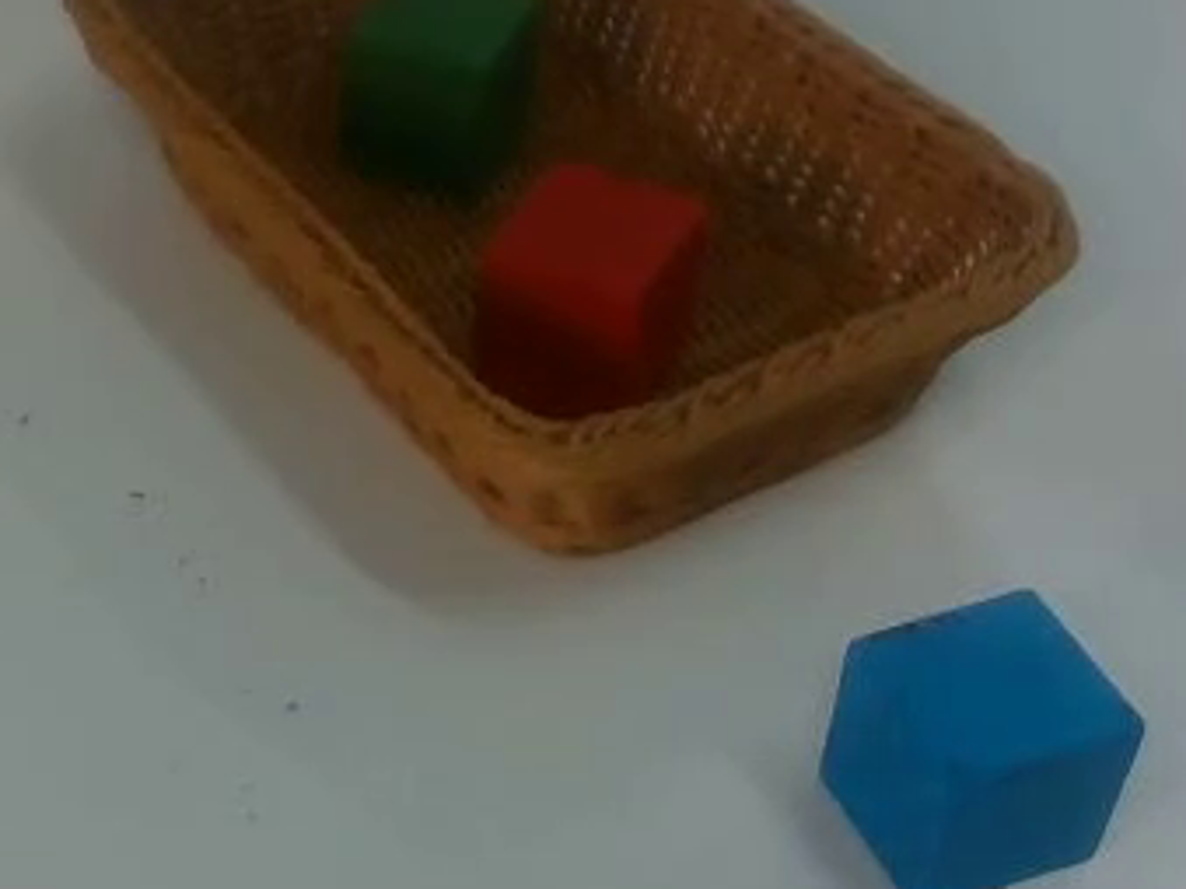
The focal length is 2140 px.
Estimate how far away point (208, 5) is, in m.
0.717
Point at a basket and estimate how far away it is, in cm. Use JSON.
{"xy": [883, 236], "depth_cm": 65.0}
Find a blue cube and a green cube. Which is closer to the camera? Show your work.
Blue cube: at (984, 743), depth ≈ 49.0 cm
Green cube: at (442, 61), depth ≈ 66.0 cm
Compare the depths: 49.0 < 66.0
Answer: blue cube
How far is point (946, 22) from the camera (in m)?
0.786
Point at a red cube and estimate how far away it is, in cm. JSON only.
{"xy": [589, 288], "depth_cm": 58.7}
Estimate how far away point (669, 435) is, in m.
0.542
